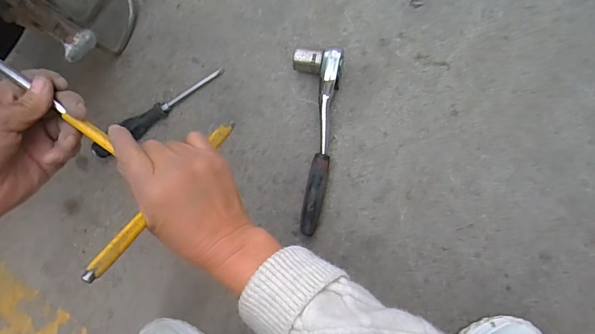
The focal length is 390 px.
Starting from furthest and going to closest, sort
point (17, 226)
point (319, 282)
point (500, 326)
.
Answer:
point (17, 226) → point (500, 326) → point (319, 282)

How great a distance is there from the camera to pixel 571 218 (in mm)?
507

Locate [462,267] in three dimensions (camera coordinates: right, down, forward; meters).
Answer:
(0.219, 0.134, 0.520)

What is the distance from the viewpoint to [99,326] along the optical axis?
576 millimetres

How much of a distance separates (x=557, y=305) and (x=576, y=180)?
0.551 feet

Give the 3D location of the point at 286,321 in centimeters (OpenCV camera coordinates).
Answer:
(-0.8, 11.1, 28.1)

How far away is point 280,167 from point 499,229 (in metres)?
0.303

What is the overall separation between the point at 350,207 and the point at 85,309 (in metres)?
0.420

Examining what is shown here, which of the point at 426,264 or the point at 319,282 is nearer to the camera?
the point at 319,282

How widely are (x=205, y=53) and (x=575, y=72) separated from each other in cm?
47.7

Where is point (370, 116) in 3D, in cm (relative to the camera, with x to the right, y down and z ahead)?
(9.6, -6.7, 52.0)

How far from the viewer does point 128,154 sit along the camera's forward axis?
1.033ft

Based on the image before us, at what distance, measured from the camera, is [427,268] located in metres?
0.524

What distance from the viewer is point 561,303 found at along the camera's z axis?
20.44 inches

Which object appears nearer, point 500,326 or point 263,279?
point 263,279

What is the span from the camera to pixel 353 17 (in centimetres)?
50.9

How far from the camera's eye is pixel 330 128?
0.527 meters

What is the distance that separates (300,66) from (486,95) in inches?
9.47

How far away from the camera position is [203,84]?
0.541 metres

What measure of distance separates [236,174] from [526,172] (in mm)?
384

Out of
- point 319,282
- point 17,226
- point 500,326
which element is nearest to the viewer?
point 319,282

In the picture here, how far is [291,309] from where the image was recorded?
28.2cm

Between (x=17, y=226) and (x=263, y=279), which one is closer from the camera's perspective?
(x=263, y=279)
